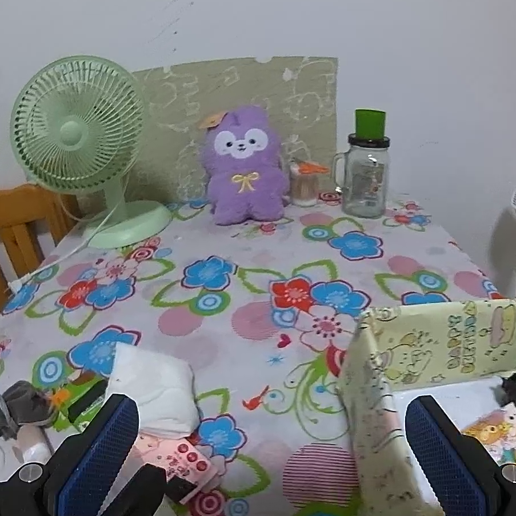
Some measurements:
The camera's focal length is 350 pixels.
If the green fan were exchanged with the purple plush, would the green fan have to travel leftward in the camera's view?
No
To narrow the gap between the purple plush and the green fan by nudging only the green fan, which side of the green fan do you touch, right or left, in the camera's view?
Left
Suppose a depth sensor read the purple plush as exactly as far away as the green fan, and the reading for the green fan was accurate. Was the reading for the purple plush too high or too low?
Too low
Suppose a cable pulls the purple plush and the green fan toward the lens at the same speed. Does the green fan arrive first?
Yes
